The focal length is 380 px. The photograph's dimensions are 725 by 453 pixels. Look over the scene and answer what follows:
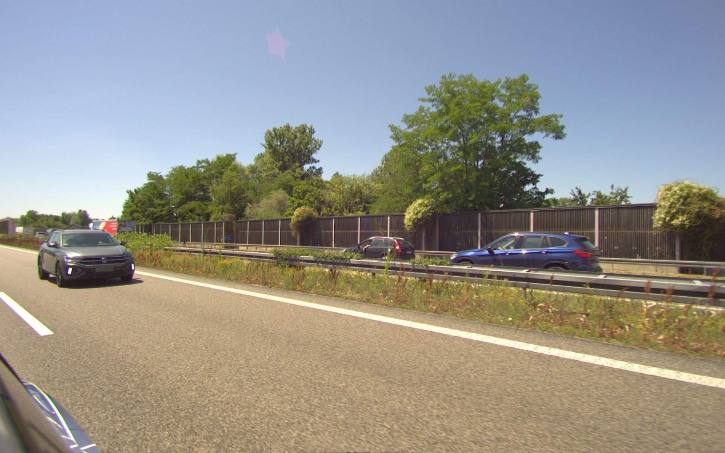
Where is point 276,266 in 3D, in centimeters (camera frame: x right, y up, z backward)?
(-270, -133, -1261)

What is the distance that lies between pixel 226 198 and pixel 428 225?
1622 inches

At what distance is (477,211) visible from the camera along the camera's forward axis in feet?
96.8

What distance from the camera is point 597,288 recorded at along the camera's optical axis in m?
6.40

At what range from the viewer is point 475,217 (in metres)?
29.7

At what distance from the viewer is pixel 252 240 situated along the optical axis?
4980cm

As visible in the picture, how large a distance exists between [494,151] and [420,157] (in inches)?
340

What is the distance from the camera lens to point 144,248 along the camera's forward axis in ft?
64.3

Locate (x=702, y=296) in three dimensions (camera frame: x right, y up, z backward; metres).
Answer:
(5.11, -1.03, -5.57)

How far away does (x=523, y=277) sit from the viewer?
7301 mm

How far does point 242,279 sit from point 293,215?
1516 inches

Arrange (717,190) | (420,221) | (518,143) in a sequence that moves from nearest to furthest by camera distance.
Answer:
(717,190) < (420,221) < (518,143)

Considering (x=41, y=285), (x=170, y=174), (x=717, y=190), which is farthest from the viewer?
(x=170, y=174)

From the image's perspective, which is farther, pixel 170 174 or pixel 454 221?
pixel 170 174

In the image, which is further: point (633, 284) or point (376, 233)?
point (376, 233)

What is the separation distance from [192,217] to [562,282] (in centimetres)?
6480

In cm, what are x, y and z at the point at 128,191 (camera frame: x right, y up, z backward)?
(-4836, 692, -7989)

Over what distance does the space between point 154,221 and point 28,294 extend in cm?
7252

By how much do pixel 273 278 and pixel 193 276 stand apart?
333 cm

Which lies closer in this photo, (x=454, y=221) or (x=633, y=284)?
(x=633, y=284)

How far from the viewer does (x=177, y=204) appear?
223 ft

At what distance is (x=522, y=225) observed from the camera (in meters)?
26.9

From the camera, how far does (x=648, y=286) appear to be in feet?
19.6
